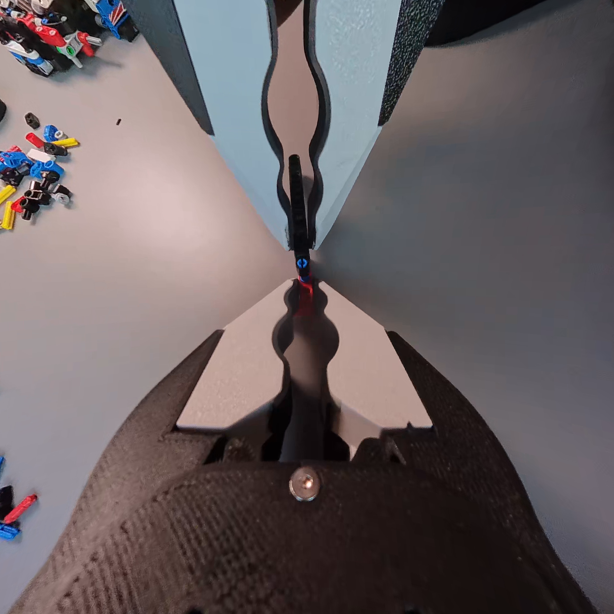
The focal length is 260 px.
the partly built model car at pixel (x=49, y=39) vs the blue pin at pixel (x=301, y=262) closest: The blue pin
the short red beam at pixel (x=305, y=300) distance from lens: 15.0 centimetres
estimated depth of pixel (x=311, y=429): 13.6 centimetres
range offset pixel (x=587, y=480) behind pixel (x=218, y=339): 2.5 centimetres
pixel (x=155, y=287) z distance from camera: 16.9 centimetres
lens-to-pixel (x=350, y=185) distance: 11.6 centimetres
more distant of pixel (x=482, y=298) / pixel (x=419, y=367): Pixel (x=482, y=298)
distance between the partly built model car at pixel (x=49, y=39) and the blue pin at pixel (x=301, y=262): 29.6 centimetres
